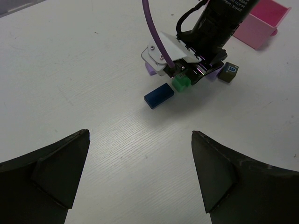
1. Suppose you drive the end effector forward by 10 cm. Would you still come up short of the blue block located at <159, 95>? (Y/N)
Y
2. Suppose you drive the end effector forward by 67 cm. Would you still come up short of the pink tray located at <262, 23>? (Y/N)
N
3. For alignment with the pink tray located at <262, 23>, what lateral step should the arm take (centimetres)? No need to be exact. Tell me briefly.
26 cm to the right, more or less.
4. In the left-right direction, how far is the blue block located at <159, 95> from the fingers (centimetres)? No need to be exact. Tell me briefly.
That's 3 cm to the right.
